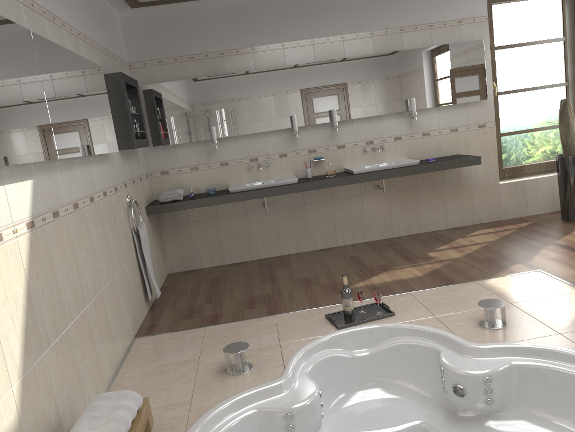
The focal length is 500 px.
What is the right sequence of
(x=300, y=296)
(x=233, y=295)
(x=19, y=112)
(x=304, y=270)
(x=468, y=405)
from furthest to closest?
1. (x=304, y=270)
2. (x=233, y=295)
3. (x=300, y=296)
4. (x=468, y=405)
5. (x=19, y=112)

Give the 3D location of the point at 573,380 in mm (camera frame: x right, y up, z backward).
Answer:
(1385, -797, -2415)

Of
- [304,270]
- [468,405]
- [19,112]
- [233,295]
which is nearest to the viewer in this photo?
[19,112]

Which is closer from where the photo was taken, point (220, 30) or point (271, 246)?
point (220, 30)

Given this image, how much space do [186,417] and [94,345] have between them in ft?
2.30

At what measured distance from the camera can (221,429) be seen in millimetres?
2351

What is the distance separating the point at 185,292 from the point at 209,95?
6.26 feet

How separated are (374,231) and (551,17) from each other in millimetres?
2959

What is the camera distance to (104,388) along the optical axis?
278 cm

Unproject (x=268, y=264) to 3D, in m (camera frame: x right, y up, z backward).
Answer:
(-0.19, -0.48, -5.00)

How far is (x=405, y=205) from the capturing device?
17.4 feet

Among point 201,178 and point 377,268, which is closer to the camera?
point 377,268

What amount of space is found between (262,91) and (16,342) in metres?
3.54

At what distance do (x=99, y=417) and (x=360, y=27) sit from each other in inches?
167

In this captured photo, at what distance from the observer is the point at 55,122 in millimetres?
2442

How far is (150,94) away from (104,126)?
5.28ft

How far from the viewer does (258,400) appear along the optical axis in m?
2.53

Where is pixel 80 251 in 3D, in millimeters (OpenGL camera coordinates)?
(-1138, -196, -2739)

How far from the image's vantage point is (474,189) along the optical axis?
17.5ft

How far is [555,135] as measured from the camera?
18.1 feet

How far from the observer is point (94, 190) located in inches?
124

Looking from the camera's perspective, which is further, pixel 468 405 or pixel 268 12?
pixel 268 12

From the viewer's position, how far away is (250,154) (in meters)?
5.07
